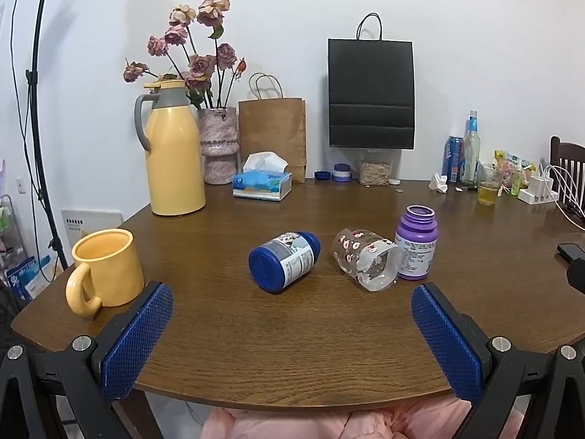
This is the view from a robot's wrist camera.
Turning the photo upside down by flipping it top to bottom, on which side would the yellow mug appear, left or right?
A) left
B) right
A)
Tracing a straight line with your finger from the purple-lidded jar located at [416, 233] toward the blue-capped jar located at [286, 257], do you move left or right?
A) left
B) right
A)
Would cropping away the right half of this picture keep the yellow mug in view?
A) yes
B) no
A)
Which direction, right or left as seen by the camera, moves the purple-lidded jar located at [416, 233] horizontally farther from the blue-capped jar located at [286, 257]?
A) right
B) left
A)
